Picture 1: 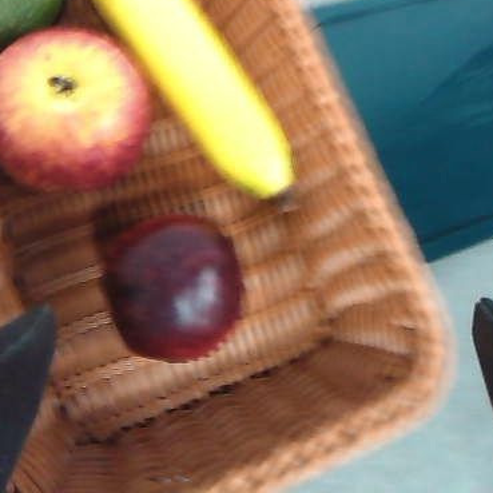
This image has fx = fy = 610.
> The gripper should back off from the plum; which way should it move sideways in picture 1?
right
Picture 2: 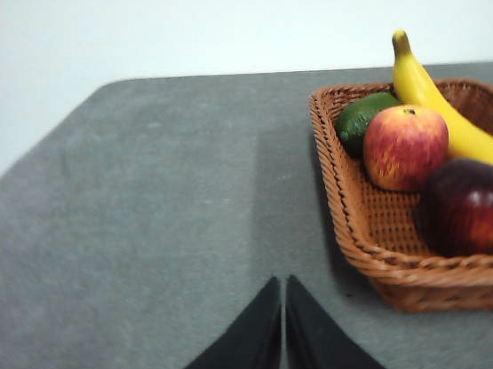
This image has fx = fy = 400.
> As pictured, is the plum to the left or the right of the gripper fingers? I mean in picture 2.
right
